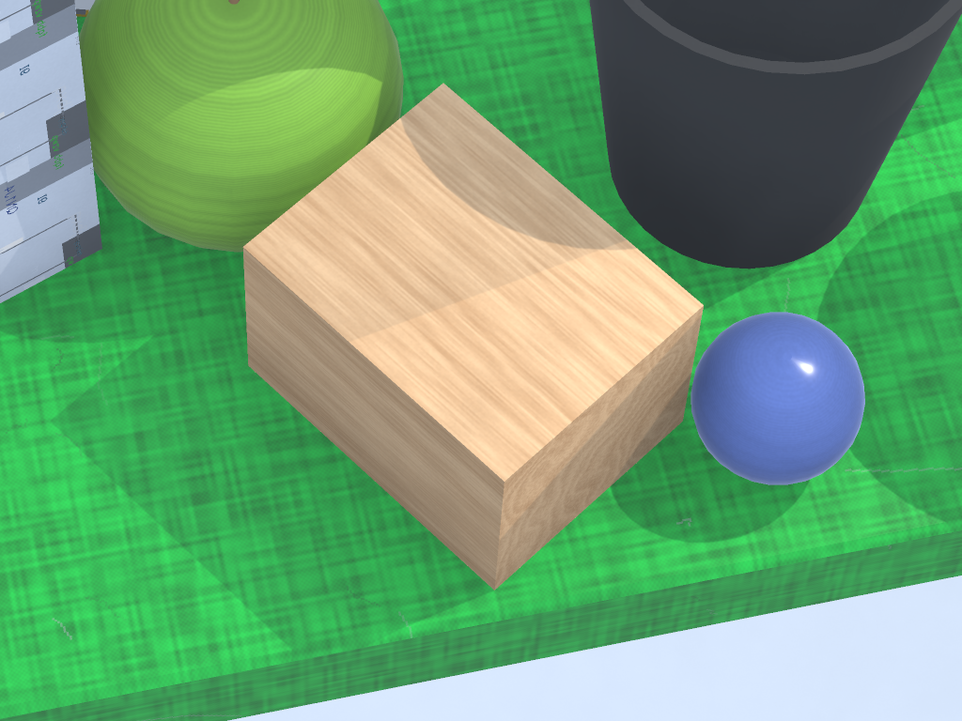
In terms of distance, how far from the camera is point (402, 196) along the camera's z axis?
799 mm

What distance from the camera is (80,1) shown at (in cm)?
88.2

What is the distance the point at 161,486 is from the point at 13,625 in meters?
0.05

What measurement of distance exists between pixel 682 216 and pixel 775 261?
0.099 feet

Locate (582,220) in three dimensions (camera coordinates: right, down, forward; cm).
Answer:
(2.3, -3.1, 79.8)

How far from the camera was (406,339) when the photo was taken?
0.78 meters

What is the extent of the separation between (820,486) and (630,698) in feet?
3.04

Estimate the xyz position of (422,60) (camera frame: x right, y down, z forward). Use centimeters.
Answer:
(-1.5, -7.4, 88.3)

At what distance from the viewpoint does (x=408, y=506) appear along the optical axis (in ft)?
2.69

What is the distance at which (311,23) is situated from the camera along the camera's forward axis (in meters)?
0.80

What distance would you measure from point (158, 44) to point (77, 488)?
4.13 inches

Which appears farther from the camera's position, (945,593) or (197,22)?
(945,593)

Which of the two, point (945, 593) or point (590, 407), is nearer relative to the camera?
point (590, 407)

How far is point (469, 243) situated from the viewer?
79.4 centimetres

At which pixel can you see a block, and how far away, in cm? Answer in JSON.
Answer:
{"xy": [469, 333], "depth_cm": 78.3}

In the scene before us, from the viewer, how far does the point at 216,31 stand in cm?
79.9

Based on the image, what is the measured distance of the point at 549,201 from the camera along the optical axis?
2.624 ft

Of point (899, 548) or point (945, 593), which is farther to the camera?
point (945, 593)
